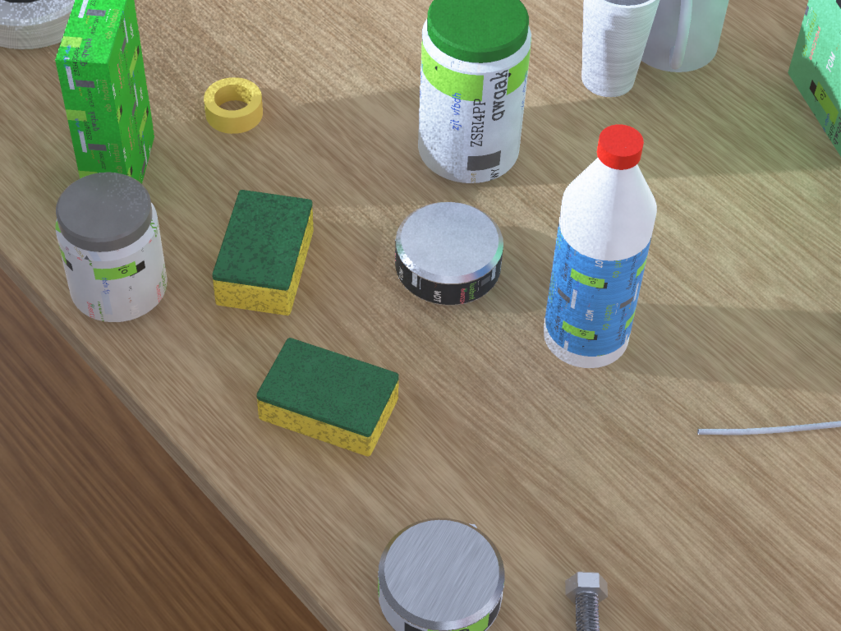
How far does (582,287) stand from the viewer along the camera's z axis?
1127 mm

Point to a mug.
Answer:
(685, 34)

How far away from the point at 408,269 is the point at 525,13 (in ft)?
0.720

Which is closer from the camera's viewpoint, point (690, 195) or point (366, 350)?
point (366, 350)

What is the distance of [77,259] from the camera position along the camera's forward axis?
1154 mm

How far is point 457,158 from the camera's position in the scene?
128.6cm

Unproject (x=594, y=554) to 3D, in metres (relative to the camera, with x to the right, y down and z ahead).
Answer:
(0.122, 0.167, 1.099)

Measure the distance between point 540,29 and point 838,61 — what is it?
27.3 centimetres

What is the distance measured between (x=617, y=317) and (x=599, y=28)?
0.294 meters

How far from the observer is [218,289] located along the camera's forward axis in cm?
120.9

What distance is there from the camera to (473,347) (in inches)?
47.59

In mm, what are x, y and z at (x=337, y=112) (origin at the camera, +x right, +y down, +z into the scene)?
(-72, -176, 1362)

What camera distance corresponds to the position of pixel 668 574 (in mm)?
1091

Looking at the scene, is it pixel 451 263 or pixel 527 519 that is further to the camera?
pixel 451 263

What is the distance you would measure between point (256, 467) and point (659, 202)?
0.415 meters

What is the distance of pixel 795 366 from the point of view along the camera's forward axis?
3.955 ft

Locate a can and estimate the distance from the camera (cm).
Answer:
[448, 253], 122.1 cm

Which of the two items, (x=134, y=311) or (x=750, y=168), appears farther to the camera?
(x=750, y=168)

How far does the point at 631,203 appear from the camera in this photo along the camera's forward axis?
1073 millimetres
